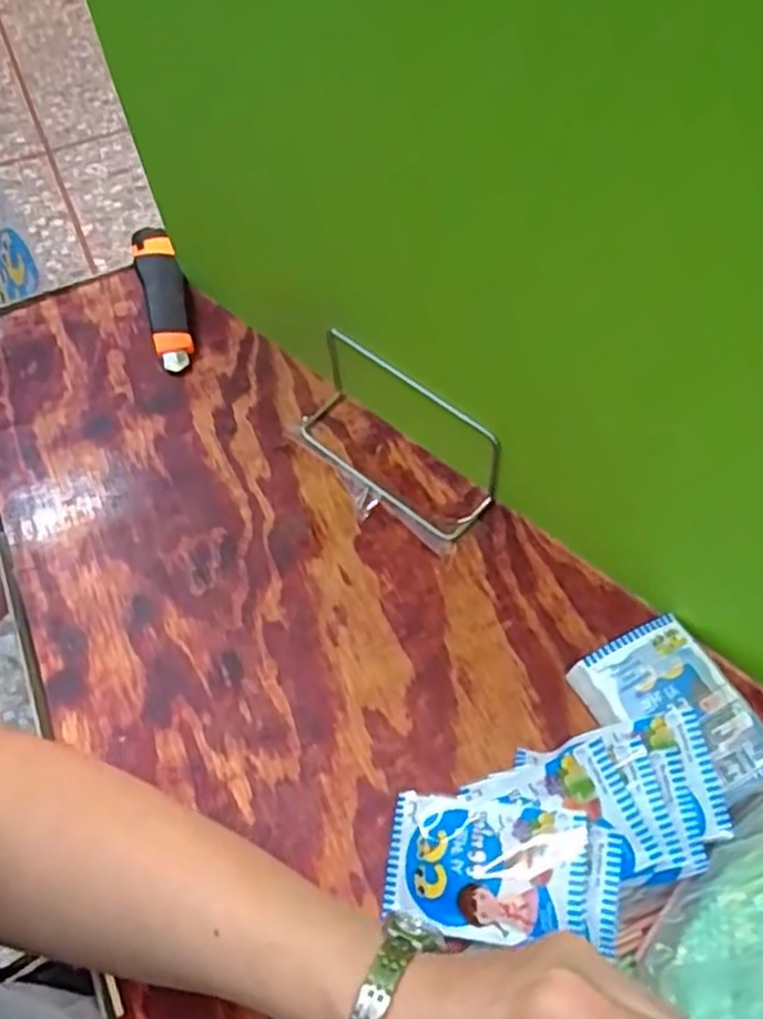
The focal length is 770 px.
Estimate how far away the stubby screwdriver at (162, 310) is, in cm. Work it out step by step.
Edges: (149, 227), (184, 372)
Physical size across the line of sight ≈ 12.3 cm
Apparent size = √((184 - 149)² + (372 - 227)²) = 149 px
Distance from the camera = focal length · physical size / apparent size = 770 · 12.3 / 149 = 63.6 cm
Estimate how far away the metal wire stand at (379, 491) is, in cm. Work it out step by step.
Edges: (326, 346), (497, 483)
Physical size across the line of sight ≈ 15.0 cm
Apparent size = √((497 - 326)² + (483 - 346)²) = 219 px
Distance from the camera = focal length · physical size / apparent size = 770 · 15.0 / 219 = 52.7 cm
